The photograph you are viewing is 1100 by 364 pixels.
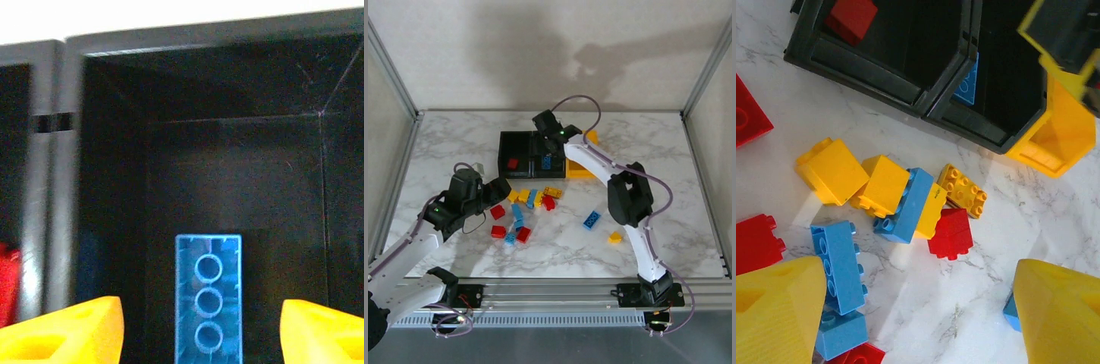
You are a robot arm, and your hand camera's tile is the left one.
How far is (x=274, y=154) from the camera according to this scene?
17.9 cm

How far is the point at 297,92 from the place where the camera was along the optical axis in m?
0.15

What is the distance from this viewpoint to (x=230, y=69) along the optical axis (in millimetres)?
131

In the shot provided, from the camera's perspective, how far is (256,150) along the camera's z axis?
18.1 centimetres

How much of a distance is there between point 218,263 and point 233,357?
0.04 m

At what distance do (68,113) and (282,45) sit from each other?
0.264ft

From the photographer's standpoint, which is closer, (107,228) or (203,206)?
(107,228)

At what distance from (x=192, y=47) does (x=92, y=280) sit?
9.4 cm

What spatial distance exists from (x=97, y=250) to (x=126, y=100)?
0.07 m

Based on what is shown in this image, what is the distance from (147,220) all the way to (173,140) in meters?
0.05

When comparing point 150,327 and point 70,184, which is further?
point 150,327

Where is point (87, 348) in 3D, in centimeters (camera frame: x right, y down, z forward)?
(-2.0, 3.5, 6.8)

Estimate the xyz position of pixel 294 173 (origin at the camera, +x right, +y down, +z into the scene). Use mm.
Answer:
(61, -4, 175)

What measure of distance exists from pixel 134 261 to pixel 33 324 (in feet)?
0.30

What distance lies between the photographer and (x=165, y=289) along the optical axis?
0.18m

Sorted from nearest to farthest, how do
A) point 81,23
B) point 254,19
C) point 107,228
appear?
point 254,19, point 107,228, point 81,23

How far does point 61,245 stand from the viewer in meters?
0.12

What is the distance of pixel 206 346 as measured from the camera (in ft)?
0.49

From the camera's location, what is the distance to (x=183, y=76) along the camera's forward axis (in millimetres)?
138

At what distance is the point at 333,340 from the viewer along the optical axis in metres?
0.07

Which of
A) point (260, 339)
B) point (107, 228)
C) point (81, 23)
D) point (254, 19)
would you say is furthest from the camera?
point (81, 23)

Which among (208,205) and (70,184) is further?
(208,205)

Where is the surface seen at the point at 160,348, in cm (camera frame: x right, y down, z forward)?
(-1.1, 9.0, 17.6)
